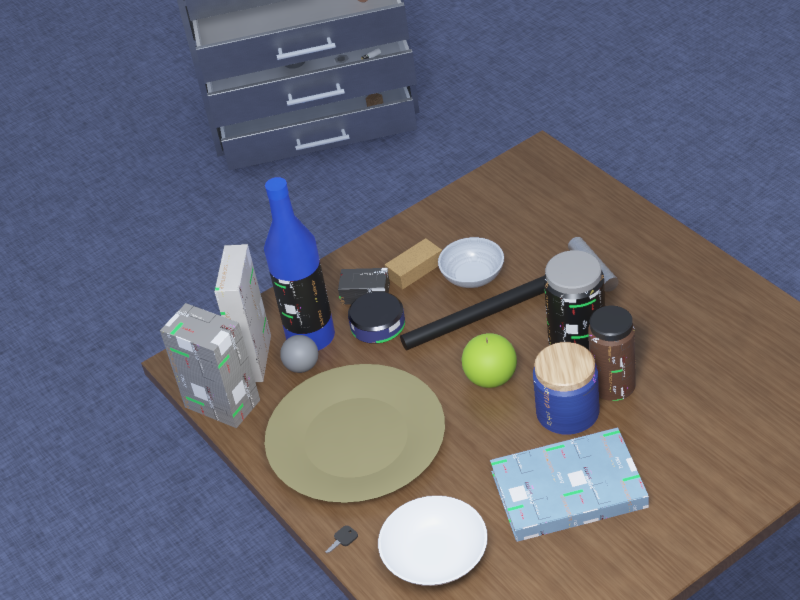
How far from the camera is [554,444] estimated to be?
81.55 inches

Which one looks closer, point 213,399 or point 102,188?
point 213,399

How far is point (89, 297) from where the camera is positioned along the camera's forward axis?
3.49 metres

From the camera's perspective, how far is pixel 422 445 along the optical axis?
211.5cm

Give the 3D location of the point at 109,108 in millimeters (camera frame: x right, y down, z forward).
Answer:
(-775, -511, 4027)

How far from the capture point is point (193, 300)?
344.2 cm

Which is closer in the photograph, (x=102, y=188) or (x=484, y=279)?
(x=484, y=279)

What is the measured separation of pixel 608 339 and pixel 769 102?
184.2 centimetres

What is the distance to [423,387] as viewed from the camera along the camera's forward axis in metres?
2.19

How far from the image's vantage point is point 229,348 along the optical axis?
2.12m

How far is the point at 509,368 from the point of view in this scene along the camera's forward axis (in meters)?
2.16

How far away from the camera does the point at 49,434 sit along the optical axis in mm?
3195

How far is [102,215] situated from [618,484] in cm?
203.0

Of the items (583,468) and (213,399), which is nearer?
(583,468)

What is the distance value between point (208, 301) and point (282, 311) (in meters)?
1.21

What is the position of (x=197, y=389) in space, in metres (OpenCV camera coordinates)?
(-0.293, 0.129, 2.182)

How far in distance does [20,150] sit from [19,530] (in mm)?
1277
